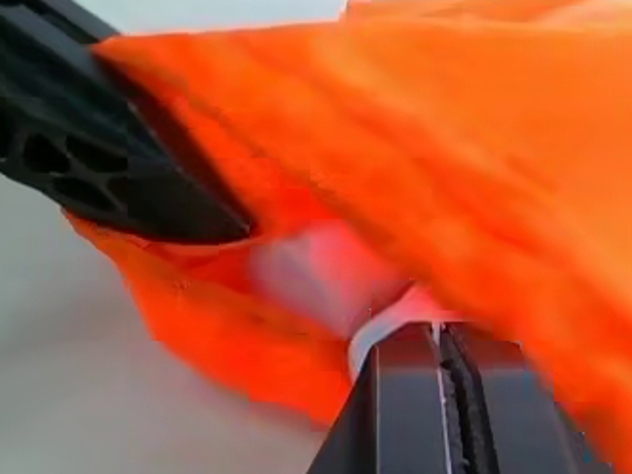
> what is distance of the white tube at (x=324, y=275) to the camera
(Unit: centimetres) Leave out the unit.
12.5
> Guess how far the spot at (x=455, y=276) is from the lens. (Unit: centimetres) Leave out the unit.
10.6
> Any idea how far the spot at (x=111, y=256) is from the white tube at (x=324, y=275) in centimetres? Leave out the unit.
4.9
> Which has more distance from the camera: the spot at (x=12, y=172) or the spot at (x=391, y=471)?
spot at (x=12, y=172)
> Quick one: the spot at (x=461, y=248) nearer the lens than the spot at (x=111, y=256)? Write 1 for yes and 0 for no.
1
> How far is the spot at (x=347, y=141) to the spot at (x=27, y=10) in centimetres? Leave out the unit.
6.1
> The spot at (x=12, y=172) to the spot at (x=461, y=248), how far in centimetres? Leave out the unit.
8.0
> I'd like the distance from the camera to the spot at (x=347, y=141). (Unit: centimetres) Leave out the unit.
11.5
